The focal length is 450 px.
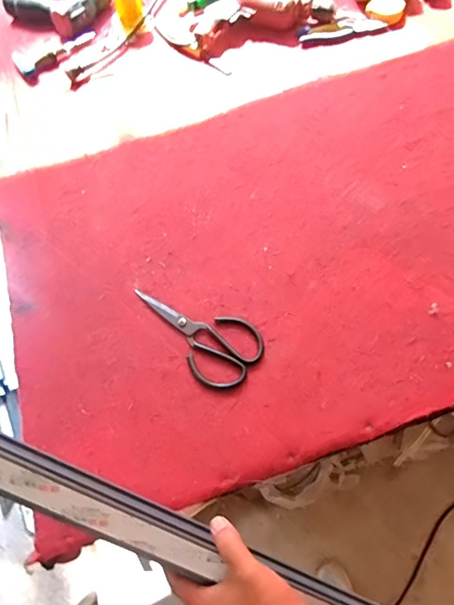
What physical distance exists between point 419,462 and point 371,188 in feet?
3.09

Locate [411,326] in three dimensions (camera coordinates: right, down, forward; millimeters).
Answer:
(278, 36, 671)

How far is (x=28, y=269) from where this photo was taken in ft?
2.58

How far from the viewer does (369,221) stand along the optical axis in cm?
77.3

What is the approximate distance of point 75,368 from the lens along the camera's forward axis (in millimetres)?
698

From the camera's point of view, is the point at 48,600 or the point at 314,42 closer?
the point at 314,42

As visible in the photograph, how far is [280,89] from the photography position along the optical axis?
3.198 ft

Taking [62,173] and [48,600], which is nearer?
[62,173]

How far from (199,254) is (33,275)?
283 mm

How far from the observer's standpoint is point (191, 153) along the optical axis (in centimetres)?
87.6

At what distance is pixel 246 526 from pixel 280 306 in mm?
864

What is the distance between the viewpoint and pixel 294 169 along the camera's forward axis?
2.747 feet

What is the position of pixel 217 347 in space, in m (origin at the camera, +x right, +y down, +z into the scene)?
(-0.015, 0.068, 0.682)

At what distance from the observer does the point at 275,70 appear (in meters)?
0.98

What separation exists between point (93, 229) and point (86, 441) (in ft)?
1.22

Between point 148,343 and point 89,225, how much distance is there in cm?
26.2

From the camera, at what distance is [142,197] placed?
835 mm

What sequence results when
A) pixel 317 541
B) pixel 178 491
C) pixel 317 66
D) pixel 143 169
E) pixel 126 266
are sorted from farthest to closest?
pixel 317 541
pixel 317 66
pixel 143 169
pixel 126 266
pixel 178 491

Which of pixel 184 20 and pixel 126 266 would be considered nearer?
pixel 126 266

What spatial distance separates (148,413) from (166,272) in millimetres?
235

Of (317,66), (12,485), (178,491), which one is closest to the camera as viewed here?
(12,485)

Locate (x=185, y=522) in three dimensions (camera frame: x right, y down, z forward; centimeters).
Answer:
(-4.7, 25.3, 51.5)

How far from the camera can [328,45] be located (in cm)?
99.8
